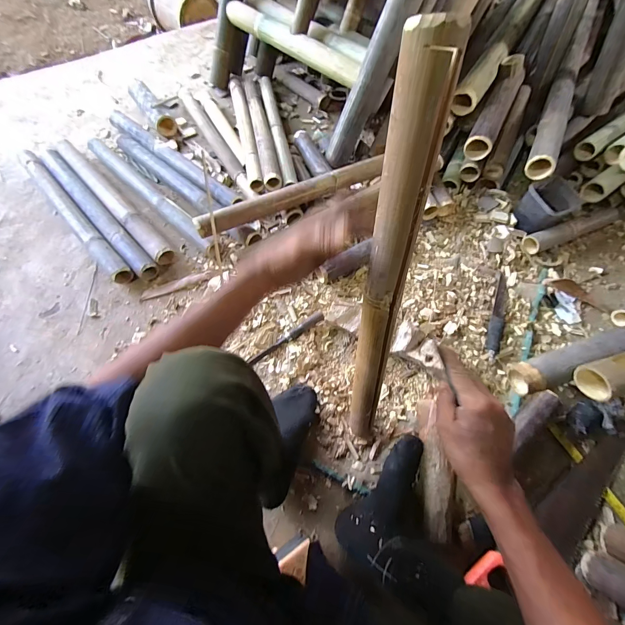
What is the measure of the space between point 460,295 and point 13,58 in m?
2.43

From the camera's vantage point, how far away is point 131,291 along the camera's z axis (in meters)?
0.82

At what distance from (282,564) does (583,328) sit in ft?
2.84

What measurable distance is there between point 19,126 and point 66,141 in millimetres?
324

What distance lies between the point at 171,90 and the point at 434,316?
1.29 metres

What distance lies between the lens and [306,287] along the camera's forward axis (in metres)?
0.82

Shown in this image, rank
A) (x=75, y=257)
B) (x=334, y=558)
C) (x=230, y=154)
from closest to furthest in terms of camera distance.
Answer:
(x=334, y=558)
(x=75, y=257)
(x=230, y=154)

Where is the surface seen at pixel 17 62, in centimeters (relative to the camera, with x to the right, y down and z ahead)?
(-152.6, -129.1, 157.9)

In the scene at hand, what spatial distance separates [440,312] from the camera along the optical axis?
31.40 inches

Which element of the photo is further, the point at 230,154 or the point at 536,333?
the point at 230,154

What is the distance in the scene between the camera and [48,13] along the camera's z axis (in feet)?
5.72

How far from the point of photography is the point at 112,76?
1.23 metres

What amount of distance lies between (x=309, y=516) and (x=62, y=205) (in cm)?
104.6

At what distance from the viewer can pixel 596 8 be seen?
1.23 meters

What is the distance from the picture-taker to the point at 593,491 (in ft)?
2.09

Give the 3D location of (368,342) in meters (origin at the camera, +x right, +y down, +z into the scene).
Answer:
(0.089, 0.047, 0.483)

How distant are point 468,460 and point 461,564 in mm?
368

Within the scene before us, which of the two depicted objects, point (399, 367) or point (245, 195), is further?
point (245, 195)

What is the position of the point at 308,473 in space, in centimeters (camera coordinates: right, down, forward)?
(-0.7, 33.8, 64.6)

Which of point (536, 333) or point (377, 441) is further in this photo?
point (536, 333)

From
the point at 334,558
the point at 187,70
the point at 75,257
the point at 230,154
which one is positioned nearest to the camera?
the point at 334,558

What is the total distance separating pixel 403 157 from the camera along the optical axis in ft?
1.01

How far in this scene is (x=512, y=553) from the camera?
1.010 feet
